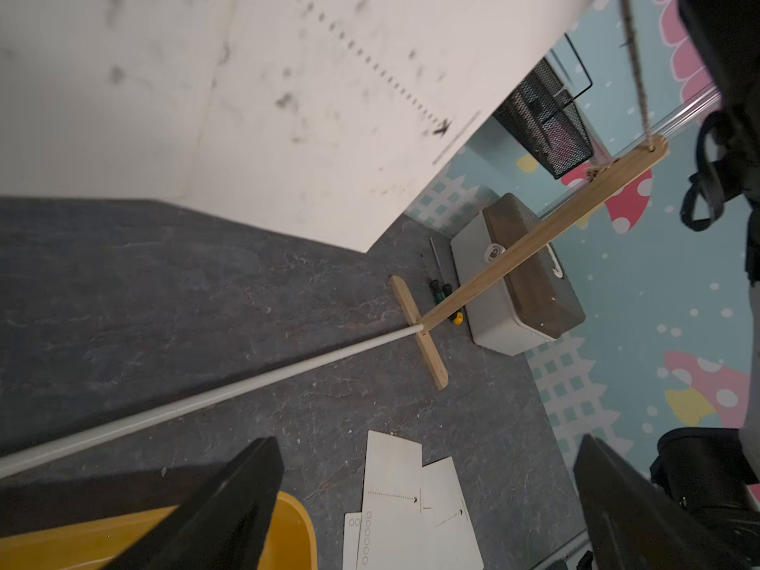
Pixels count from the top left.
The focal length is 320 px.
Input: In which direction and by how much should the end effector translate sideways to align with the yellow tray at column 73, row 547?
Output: left: 22.4 centimeters
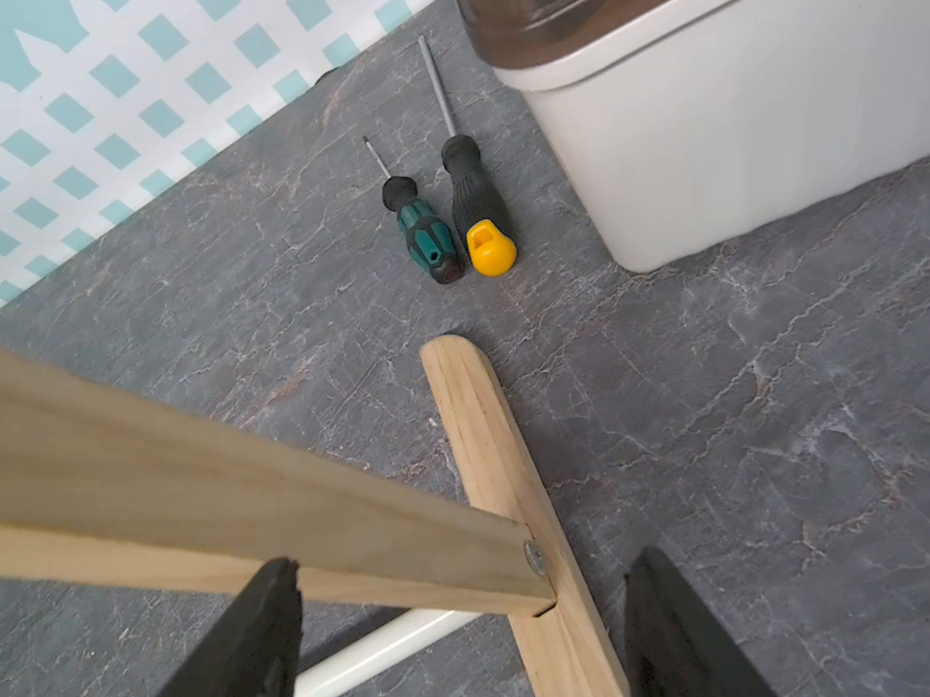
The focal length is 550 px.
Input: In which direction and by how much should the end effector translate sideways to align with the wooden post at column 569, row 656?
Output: right: 3.9 centimeters
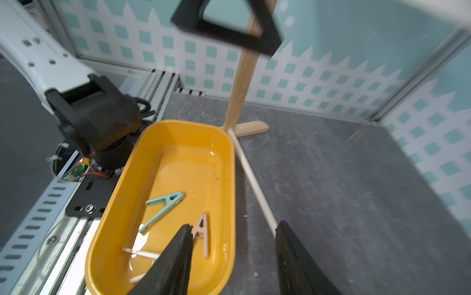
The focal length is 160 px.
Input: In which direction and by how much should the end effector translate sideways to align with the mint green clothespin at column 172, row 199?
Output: left: 10.5 centimeters
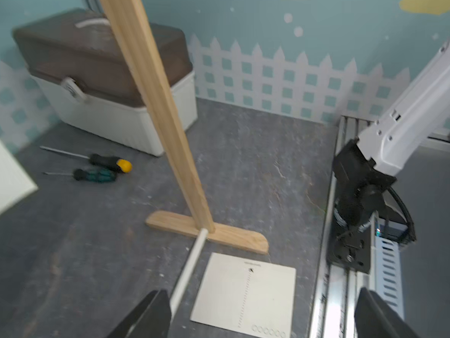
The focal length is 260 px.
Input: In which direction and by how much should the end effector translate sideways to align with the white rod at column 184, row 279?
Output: left: 11.2 centimeters
